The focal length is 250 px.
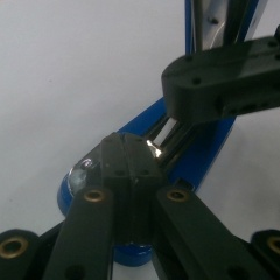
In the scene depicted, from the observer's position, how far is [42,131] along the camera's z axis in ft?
0.509

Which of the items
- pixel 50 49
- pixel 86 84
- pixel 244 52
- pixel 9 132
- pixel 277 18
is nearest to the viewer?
pixel 244 52

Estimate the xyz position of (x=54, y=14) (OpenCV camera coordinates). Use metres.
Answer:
(-0.092, -0.135, 0.259)

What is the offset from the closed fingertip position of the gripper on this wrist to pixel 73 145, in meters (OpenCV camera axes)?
(-0.031, -0.004, 0.041)

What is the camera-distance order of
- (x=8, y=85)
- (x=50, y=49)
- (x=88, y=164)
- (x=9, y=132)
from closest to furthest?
(x=88, y=164)
(x=9, y=132)
(x=8, y=85)
(x=50, y=49)

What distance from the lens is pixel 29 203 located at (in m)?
0.123

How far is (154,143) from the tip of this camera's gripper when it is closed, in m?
0.025

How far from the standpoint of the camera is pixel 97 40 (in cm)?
24.1

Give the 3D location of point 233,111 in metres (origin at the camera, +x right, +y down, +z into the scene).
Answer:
(0.033, -0.010, 0.099)

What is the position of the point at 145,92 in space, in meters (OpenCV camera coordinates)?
(0.003, -0.037, 0.204)

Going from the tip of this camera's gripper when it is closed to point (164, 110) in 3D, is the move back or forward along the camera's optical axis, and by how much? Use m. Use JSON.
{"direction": "forward", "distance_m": 0.058}

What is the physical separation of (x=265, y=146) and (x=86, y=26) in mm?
196

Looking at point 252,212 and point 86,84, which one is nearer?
point 252,212

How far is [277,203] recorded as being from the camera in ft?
0.531

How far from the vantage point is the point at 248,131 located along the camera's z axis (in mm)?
200

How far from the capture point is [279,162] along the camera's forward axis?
18.5 centimetres

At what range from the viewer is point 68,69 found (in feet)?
0.663

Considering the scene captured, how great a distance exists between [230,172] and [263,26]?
250mm

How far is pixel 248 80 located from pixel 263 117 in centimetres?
13.9

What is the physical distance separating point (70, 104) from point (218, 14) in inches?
4.32

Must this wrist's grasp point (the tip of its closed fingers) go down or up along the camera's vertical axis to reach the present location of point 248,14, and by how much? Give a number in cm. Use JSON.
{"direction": "up", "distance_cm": 5.5}

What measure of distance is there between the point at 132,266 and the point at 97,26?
0.758 feet

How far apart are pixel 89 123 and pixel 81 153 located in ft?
0.087

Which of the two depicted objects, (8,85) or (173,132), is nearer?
(173,132)

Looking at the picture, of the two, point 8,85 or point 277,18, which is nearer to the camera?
point 8,85

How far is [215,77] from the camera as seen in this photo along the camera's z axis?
91 millimetres

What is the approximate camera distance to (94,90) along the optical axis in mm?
193
